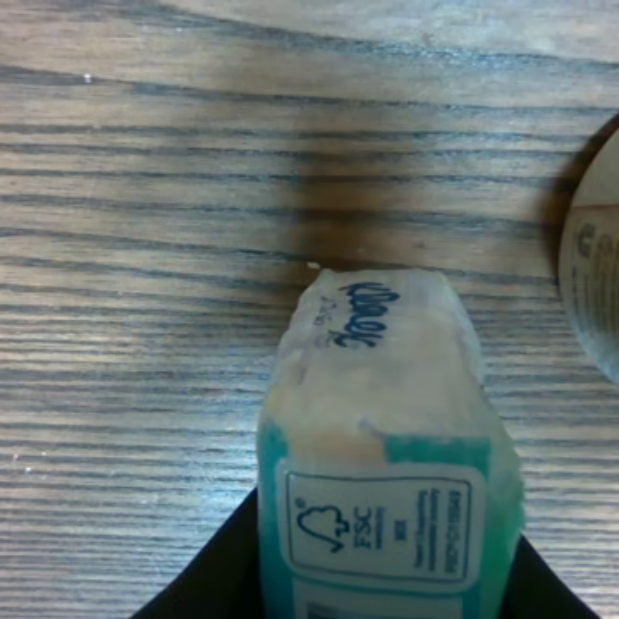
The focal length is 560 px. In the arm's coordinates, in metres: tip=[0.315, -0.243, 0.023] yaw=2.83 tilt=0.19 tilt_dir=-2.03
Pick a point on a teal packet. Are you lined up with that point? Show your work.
Teal packet: at (392, 492)
Spot straight below the gripper: (346, 426)
Gap right in the picture: about 0.004 m
Gap up in the picture: about 0.023 m, ignoring height (the point only appears below the landing spot because of the viewpoint)
Picture right, in the arm's axes = (cos(yaw), sin(yaw)) = (cos(2.83), sin(2.83)) = (-0.952, 0.307)
Picture up, in the arm's axes = (-sin(yaw), cos(yaw)) = (-0.307, -0.952)
Move = gap right * picture right + gap up * picture up = 0.004 * (-0.952, 0.307) + 0.023 * (-0.307, -0.952) = (-0.011, -0.021) m
New position = tip + move = (0.315, -0.243) + (-0.011, -0.021) = (0.304, -0.264) m
Distance to move = sqrt((-0.011)^2 + (-0.021)^2) = 0.024 m
Lined up (within 0.02 m)? 0.024 >= 0.02, so no
